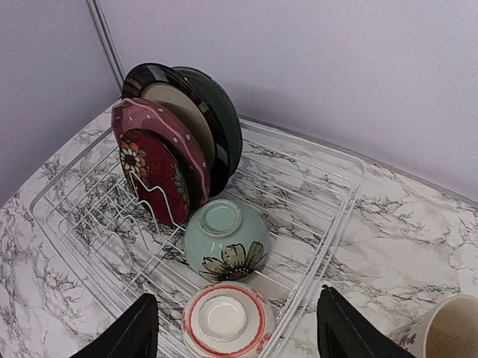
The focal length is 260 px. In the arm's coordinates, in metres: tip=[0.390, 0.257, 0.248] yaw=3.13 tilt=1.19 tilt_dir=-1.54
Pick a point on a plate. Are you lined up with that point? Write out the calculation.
Plate: pixel (213, 92)
Going straight down, the gripper lands at: (254, 343)
Error right in the image ≈ -0.027 m
Error up in the image ≈ 0.246 m
Image right, in the arm's axes = (cos(yaw), sin(yaw)) = (cos(3.13), sin(3.13)) = (-1.000, 0.012)
Image up, in the arm's axes = (-sin(yaw), cos(yaw)) = (-0.012, -1.000)
Move = error right × image right + error up × image up = -0.027 × (-1.000, 0.012) + 0.246 × (-0.012, -1.000) = (0.024, -0.246) m
New position = tip + move = (0.390, 0.257) + (0.024, -0.246) = (0.414, 0.011) m
Length of the move = √(0.024² + (-0.246)²) = 0.247 m
Lined up (within 0.02 m)? 0.247 ≥ 0.02, so no
